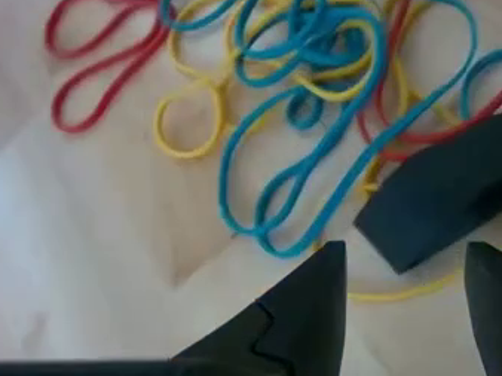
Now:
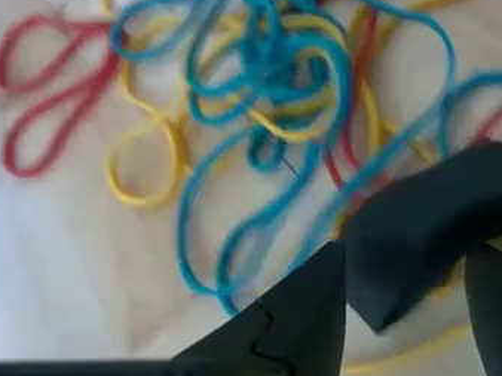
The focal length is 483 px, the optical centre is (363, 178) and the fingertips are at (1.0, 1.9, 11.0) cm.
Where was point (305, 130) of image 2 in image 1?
[342, 91]
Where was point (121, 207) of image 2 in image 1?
[166, 159]
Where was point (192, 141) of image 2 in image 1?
[233, 102]
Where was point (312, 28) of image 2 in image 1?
[353, 5]
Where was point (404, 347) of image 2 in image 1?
[429, 279]
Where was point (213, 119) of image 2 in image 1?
[256, 82]
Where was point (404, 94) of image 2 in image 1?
[430, 65]
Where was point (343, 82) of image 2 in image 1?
[379, 51]
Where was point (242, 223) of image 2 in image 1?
[280, 175]
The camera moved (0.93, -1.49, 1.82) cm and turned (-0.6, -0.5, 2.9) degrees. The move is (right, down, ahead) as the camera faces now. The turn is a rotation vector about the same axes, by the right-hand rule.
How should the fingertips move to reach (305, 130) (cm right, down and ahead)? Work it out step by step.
In image 1: (342, 91)
Lens distortion: small
With the camera's turn undone = (342, 91) rotated by (0.6, 0.5, -2.9) degrees = (342, 87)
Shift in y = 87 - 130 = -43 px
Pixels from centre = 87 - 178 = -91 px
Depth = (focal length * move down - pixels from centre * move ahead) / shift = (483 * (-1.49) - (-91) * 1.82) / (-43) = (-719.67 - (-165.62)) / (-43) = -554.05 / (-43) = 12.9 cm
Right of the camera = (x - centre x) * depth / focal length = (305 - 363) * 12.9 / 483 = -1.5 cm
Down from the camera = (y - centre y) * depth / focal length = (130 - 178) * 12.9 / 483 = -1.3 cm
Offset = (right, down, depth) - fingertips = (-1.5, -1.3, 12.9) - (1.0, 1.9, 11.0) = (-2.5, -3.2, 1.9) cm
If I closed now, would that point be between the fingertips? no
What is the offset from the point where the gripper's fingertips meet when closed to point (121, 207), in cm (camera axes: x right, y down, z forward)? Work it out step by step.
In image 1: (166, 159)
Lens distortion: small
With the camera's turn undone = (166, 159) rotated by (0.6, 0.5, -2.9) degrees = (170, 164)
Shift in x = 170 - 121 = 49 px
Pixels from centre = 170 - 363 = -193 px
Depth = (focal length * move right - pixels from centre * move ahead) / shift = (483 * 0.93 - (-193) * 1.82) / 49 = (449.19 - (-351.26)) / 49 = 800.45 / 49 = 16.3 cm
Right of the camera = (x - centre x) * depth / focal length = (121 - 363) * 16.3 / 483 = -8.2 cm
Down from the camera = (y - centre y) * depth / focal length = (207 - 178) * 16.3 / 483 = 1.0 cm
Offset = (right, down, depth) - fingertips = (-8.2, 1.0, 16.3) - (1.0, 1.9, 11.0) = (-9.2, -0.9, 5.3) cm
If I closed now, would that point be between the fingertips? no
